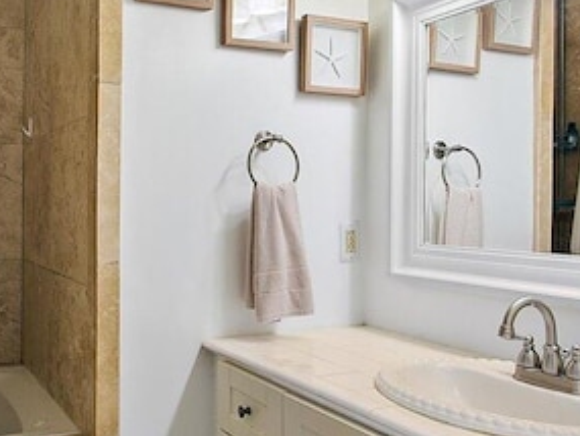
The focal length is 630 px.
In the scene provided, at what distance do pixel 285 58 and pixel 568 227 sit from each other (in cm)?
90

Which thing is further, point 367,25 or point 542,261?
point 367,25

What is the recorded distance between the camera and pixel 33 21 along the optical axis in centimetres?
231

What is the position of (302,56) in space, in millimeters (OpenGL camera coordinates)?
(26, 501, -1983)

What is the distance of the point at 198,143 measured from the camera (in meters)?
1.80

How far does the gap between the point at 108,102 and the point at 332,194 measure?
0.80 metres

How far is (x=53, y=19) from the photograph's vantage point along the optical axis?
79.5 inches

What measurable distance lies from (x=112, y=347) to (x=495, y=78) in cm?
125

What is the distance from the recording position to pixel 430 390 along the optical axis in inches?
59.8

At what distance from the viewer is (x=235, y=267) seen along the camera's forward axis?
186 cm

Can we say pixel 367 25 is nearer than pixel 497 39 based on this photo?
No

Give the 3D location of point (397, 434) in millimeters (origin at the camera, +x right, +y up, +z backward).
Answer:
(188, -397, -1202)

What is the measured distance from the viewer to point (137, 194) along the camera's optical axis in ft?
5.54

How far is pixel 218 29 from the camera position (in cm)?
182

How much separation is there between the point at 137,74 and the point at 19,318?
1350 mm

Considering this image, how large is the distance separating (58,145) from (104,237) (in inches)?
20.3

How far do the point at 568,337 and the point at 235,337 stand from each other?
33.0 inches

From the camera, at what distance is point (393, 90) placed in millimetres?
2034

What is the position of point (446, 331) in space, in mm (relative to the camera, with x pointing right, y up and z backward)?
(421, -317, -1867)

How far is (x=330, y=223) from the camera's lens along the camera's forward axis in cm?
208
